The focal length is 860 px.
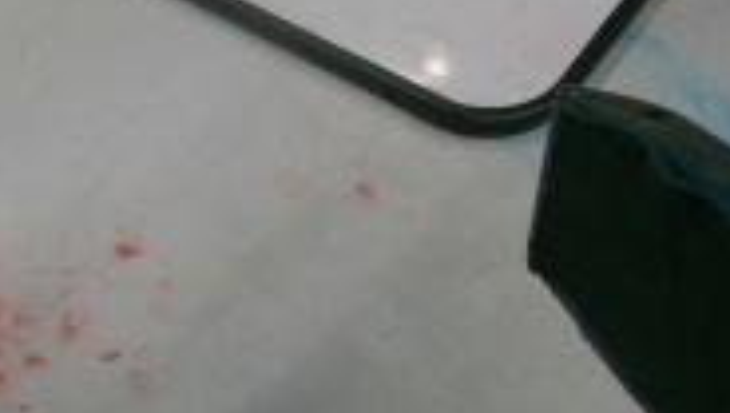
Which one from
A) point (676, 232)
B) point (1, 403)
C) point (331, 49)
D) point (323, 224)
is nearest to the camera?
point (676, 232)

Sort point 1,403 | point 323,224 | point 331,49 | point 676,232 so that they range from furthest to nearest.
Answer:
point 331,49
point 323,224
point 1,403
point 676,232

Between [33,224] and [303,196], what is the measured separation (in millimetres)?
51

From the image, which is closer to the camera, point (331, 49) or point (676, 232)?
point (676, 232)

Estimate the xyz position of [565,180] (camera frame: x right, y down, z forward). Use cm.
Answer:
(1.8, -0.2, 8.7)

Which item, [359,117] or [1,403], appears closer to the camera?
[1,403]

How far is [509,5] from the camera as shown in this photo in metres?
0.190

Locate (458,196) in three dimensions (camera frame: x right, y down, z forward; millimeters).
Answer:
(16, -2, 164)

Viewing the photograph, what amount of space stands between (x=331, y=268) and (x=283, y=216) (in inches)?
0.54

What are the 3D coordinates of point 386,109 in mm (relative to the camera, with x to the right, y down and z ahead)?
(4, -19, 175)

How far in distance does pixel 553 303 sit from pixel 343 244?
36 mm

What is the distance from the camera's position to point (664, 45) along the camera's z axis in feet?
0.624

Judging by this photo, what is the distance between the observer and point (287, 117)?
0.173m

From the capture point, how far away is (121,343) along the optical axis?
14.2 centimetres

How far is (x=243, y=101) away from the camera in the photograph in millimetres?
175

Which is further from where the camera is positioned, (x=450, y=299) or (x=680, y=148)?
(x=450, y=299)

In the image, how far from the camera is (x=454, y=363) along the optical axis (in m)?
0.145

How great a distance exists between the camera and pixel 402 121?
0.174 metres

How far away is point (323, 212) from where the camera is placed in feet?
0.526

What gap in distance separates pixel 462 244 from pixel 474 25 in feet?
0.172

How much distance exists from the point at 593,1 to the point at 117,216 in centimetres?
10.9

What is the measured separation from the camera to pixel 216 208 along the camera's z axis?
0.523ft
